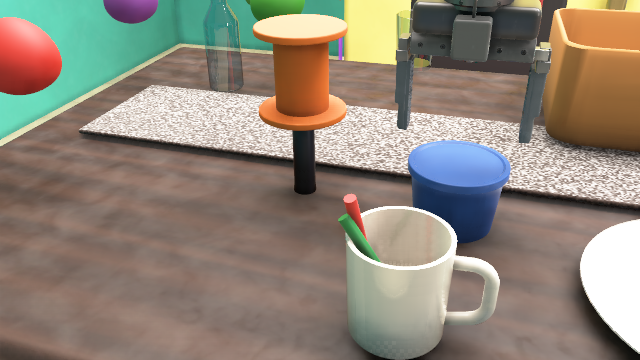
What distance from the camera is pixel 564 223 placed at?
0.622 meters

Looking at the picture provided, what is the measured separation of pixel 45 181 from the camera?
720 millimetres

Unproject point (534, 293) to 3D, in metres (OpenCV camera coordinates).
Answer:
(0.198, 0.105, 0.523)

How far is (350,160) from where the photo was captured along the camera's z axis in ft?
2.405

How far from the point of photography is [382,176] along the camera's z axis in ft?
2.361

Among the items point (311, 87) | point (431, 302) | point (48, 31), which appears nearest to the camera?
point (431, 302)

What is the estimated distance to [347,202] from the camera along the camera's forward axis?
423mm

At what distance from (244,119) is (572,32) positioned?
0.573 m

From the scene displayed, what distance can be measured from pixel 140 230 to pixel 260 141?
8.99 inches

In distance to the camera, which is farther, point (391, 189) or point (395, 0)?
point (395, 0)

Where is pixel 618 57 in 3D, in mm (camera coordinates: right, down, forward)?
(363, -149, 690)

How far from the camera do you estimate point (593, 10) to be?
3.072 ft

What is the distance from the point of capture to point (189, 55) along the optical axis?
1.182 m

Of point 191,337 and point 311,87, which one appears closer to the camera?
point 191,337

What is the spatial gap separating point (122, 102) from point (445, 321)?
27.60 inches

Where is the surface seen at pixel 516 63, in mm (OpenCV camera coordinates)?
(563, -334, 1624)

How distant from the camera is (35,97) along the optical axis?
9.197 feet

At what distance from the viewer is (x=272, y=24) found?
0.600 metres

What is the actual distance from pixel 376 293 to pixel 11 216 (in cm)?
45.8

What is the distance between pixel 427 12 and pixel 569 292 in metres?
0.288

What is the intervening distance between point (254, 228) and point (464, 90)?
0.526 meters

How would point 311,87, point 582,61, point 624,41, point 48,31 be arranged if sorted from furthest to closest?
1. point 48,31
2. point 624,41
3. point 582,61
4. point 311,87

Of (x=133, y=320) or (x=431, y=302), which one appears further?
(x=133, y=320)
